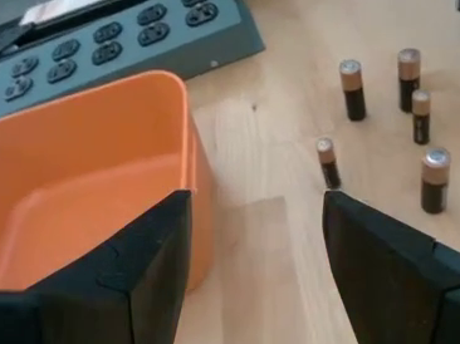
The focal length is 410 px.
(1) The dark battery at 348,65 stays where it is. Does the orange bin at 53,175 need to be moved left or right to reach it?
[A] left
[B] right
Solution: B
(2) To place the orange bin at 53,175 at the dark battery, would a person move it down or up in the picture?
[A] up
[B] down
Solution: A
